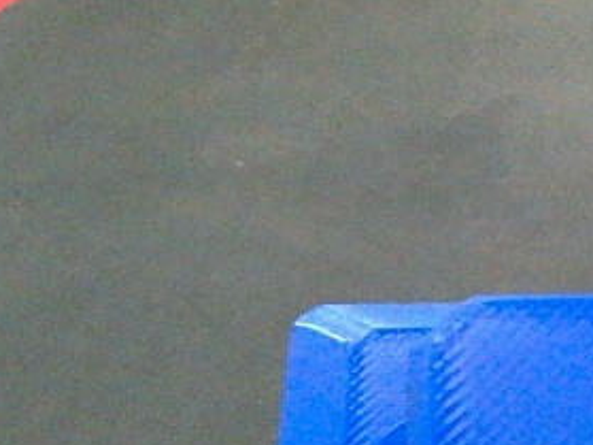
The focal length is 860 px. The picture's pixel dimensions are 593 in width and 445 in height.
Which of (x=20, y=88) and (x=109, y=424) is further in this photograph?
(x=20, y=88)

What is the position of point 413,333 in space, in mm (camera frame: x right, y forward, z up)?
(10, 72, -9)

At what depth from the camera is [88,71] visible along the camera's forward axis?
2.884ft

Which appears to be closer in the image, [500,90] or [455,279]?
[455,279]

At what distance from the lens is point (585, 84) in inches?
30.88

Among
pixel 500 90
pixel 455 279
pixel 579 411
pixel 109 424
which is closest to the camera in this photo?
pixel 579 411

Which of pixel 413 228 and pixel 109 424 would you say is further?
pixel 413 228

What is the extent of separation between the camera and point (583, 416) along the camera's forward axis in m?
0.063

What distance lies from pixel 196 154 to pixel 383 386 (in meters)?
0.652

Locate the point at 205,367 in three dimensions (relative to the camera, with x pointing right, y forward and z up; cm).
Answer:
(-4.9, 48.5, -8.1)

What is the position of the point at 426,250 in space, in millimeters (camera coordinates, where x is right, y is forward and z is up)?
(85, 563, -18)

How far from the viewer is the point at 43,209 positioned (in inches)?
25.82

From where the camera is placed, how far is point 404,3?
3.274ft

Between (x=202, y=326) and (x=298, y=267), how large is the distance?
78 millimetres

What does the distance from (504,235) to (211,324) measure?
0.202m

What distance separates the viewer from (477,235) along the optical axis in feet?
1.881

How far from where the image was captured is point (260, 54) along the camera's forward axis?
35.12 inches

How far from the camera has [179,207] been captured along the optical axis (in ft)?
2.110

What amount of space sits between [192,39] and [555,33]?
0.375 meters

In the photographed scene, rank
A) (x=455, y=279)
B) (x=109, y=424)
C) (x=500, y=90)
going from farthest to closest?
(x=500, y=90), (x=455, y=279), (x=109, y=424)

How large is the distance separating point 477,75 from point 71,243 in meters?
0.406

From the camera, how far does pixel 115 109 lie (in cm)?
80.0

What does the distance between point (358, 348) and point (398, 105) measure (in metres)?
0.707
